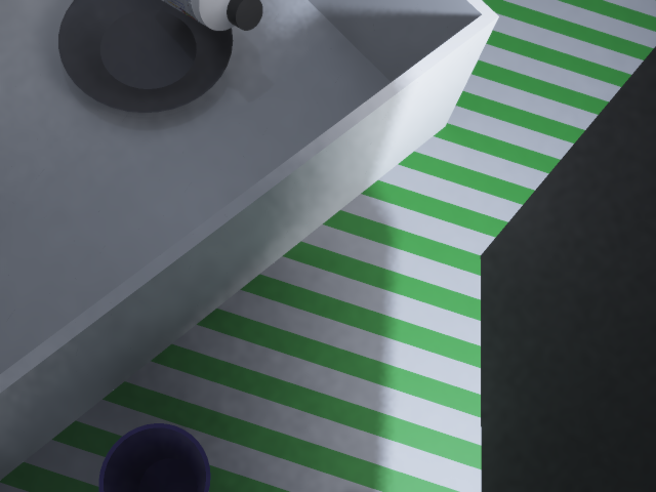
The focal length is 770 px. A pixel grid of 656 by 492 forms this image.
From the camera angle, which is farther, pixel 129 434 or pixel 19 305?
pixel 19 305

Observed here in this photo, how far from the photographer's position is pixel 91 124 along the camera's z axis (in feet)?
2.328

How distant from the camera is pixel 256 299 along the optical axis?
26.35 inches

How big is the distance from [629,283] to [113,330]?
337mm

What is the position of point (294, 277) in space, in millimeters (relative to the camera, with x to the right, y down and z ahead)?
(-30, 28, 680)

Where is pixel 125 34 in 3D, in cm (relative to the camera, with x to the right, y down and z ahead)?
(-19.6, -20.5, 74.3)

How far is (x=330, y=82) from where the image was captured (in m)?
0.752

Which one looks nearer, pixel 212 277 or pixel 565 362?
pixel 565 362

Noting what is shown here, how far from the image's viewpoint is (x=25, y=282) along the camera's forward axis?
0.651m

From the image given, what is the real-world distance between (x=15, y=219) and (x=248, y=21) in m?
0.267

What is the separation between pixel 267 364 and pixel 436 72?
0.907 ft

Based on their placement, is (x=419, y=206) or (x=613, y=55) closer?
(x=419, y=206)

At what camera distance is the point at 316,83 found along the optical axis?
0.750 m

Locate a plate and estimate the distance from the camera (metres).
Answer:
(140, 53), 0.737 metres

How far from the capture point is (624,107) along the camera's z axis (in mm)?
335

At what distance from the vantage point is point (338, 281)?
26.89 inches

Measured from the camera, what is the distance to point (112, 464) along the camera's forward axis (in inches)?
20.59

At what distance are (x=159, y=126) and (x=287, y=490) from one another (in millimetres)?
347
